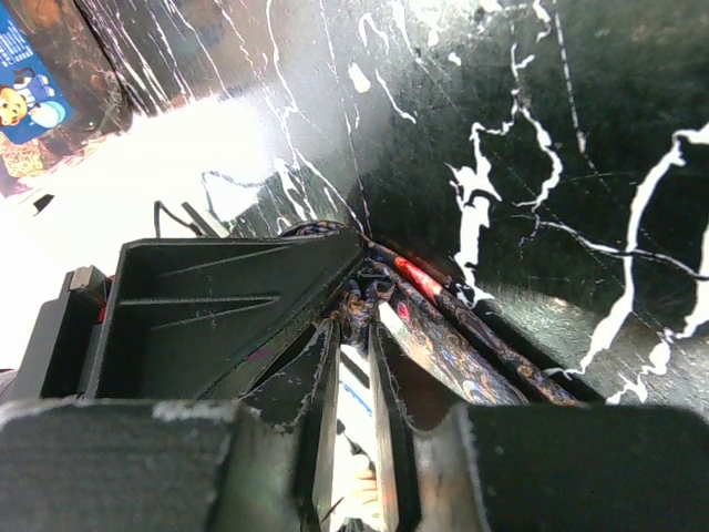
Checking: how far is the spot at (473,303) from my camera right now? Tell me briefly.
Along the camera's viewing axis, the spot at (473,303) is 4.8 inches out.

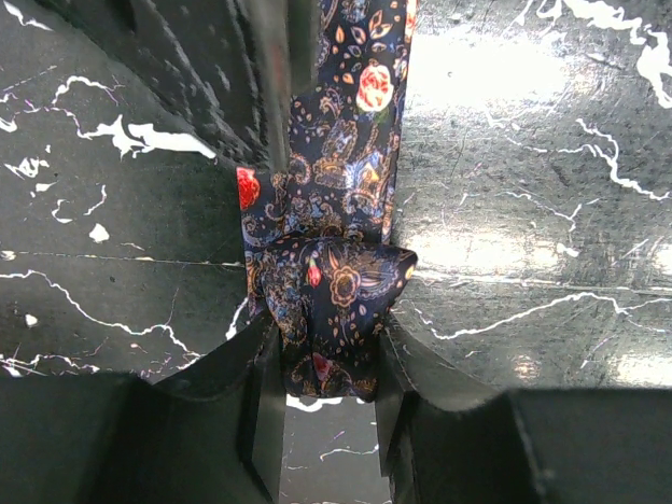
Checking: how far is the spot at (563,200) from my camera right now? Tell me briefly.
Along the camera's viewing axis, the spot at (563,200) is 5.6 inches out.

